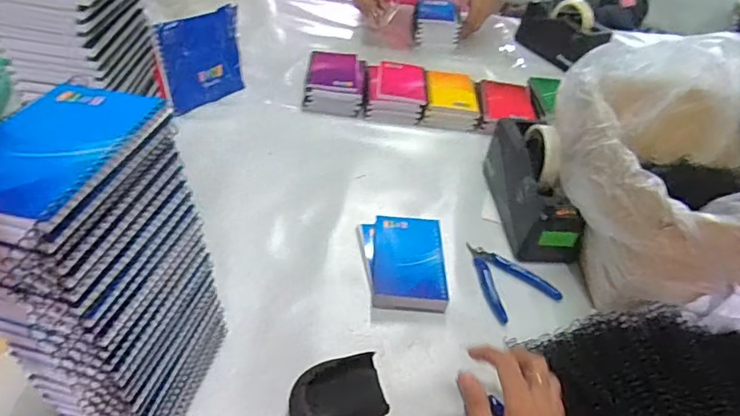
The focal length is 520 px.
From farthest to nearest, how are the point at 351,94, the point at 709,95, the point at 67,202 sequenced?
the point at 351,94 → the point at 709,95 → the point at 67,202

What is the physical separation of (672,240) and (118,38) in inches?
21.88

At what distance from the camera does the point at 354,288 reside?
583 mm

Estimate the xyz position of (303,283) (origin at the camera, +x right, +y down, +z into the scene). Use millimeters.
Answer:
(-75, 85, 586)

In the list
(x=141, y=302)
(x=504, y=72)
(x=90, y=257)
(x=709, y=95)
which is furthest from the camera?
(x=504, y=72)

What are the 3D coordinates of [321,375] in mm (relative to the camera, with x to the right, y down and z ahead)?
(-44, 151, 470)

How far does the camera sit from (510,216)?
669 mm

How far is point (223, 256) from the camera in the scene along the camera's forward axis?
59.7 cm

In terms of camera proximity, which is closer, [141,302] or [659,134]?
[141,302]

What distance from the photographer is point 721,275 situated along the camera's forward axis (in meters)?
0.523

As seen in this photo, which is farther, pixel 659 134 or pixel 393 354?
pixel 659 134

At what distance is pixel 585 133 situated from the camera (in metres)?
0.579

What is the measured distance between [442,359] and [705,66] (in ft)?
1.487

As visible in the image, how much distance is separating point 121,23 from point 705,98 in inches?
26.18

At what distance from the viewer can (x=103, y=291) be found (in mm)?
322

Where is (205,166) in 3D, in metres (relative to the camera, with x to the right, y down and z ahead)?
(-0.219, -0.056, 0.694)

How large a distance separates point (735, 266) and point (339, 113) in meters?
0.562

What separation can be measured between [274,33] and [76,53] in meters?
0.621

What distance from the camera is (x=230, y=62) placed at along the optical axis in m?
0.819

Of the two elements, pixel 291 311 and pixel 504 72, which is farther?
pixel 504 72

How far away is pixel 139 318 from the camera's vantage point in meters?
0.365

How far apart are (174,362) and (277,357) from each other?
10.9 cm

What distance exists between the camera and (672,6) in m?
1.863
